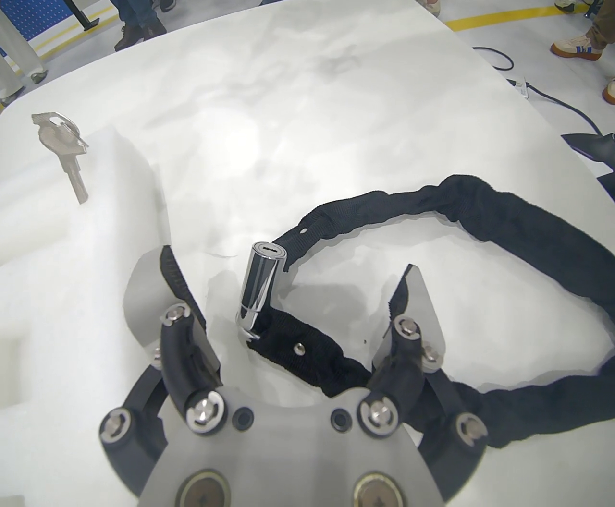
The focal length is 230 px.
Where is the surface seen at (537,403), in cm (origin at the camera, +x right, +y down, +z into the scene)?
(12.7, 7.6, 10.6)

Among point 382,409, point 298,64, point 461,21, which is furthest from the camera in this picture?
point 461,21

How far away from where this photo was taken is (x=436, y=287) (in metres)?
0.146

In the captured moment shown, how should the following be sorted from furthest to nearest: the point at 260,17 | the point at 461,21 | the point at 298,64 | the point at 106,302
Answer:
the point at 461,21
the point at 260,17
the point at 298,64
the point at 106,302

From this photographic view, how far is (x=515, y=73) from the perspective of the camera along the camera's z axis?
0.963 metres

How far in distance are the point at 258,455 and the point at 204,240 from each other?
14.7cm

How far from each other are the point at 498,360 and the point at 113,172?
0.891ft

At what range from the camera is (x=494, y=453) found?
0.112m

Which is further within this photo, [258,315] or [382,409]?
[258,315]

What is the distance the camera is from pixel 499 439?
10.5 cm

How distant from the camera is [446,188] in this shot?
5.56 inches

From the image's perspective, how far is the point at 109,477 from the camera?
9.6cm

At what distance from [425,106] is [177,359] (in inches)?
10.36

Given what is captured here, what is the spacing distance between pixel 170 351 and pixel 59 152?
161mm

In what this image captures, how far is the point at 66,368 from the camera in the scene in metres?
0.117

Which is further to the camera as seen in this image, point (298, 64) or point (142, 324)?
point (298, 64)

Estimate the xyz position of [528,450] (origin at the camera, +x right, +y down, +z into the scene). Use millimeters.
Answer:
(129, 106, 110)

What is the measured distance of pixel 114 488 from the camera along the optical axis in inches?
3.69

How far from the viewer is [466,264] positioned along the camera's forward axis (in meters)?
0.149

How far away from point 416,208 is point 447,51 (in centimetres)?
21.7

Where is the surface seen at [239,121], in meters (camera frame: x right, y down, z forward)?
(-0.052, -0.129, 0.214)

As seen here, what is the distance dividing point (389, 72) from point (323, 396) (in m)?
0.291

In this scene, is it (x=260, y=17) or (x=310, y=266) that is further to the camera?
(x=260, y=17)
